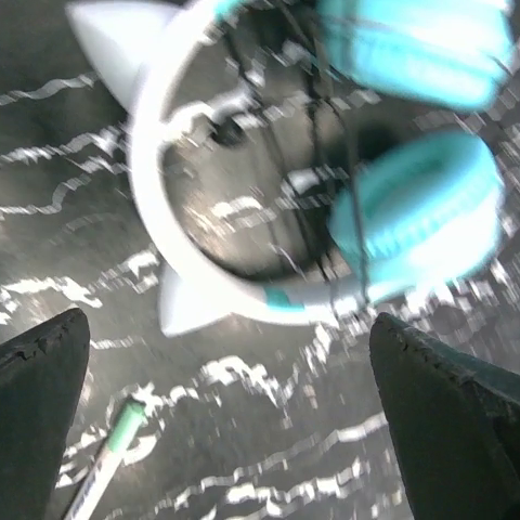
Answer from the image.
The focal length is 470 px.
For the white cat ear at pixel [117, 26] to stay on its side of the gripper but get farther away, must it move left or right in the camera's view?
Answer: Left.
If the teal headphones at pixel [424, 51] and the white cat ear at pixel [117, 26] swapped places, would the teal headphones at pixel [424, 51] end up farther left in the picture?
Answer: Yes.
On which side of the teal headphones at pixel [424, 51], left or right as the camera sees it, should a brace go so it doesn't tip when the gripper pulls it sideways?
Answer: Left.
